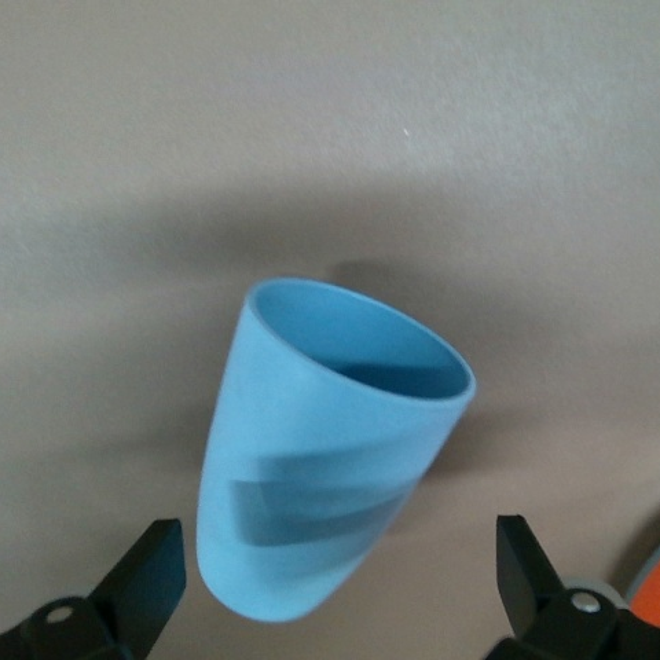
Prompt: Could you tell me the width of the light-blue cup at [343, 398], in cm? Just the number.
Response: 7

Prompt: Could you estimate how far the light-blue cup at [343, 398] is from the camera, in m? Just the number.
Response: 0.14

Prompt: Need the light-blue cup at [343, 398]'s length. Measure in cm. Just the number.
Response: 11

